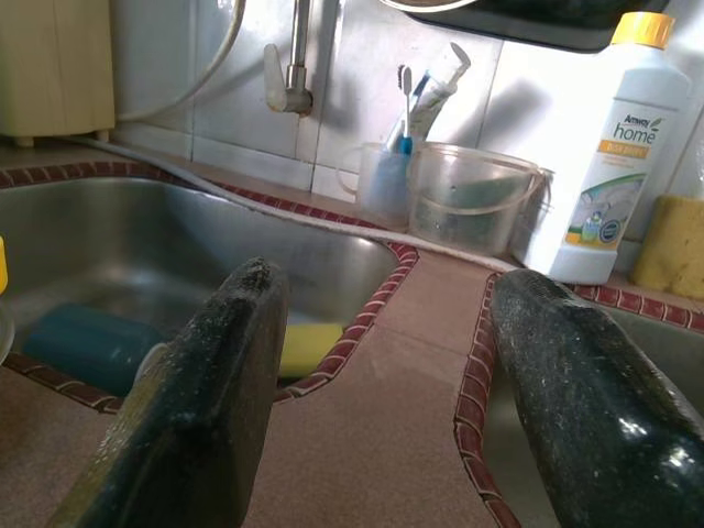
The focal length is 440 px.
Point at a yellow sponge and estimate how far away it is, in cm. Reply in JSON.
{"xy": [668, 266], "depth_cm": 44.6}
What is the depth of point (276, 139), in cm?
59.0
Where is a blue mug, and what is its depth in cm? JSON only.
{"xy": [96, 347], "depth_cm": 37.1}
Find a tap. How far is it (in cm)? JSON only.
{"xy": [284, 98], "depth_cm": 49.6}
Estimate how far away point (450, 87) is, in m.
0.425
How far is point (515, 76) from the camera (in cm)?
47.8
